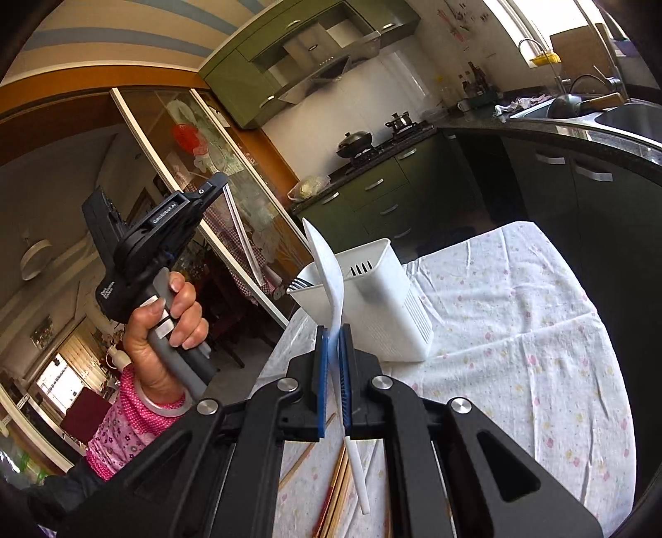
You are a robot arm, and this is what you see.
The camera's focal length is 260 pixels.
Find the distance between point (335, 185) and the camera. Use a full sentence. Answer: Point (335, 185) sits 1.77 m from the camera.
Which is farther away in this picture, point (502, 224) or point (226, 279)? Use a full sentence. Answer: Of point (502, 224) and point (226, 279), the one sitting further away is point (226, 279).
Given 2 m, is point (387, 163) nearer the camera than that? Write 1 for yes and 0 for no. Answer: 1
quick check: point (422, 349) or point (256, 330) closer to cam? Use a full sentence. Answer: Point (422, 349) and point (256, 330) differ in depth, and the closer of them is point (422, 349).
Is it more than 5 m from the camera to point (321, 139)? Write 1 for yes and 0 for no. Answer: 0
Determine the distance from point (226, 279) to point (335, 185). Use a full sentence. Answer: distance from point (226, 279) to point (335, 185) is roughly 1.05 m
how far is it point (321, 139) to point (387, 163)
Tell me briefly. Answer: Straight-line distance, point (321, 139) to point (387, 163): 0.81 m.
